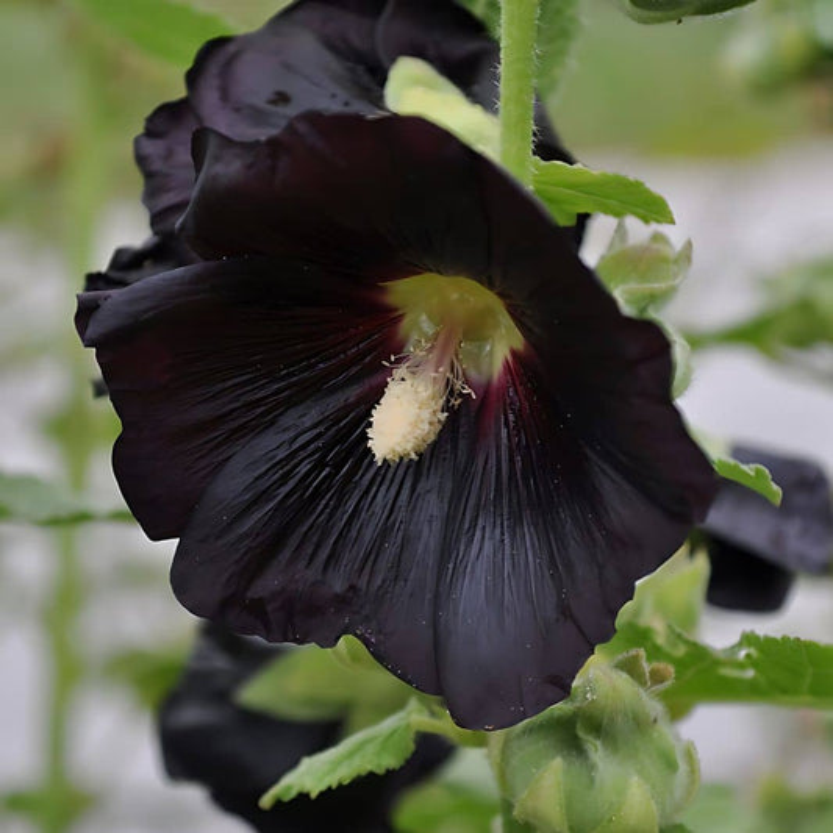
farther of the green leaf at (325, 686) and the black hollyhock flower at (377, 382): The green leaf.
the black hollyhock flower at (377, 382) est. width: 3.5 inches.
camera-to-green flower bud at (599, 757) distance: 13.9 inches.
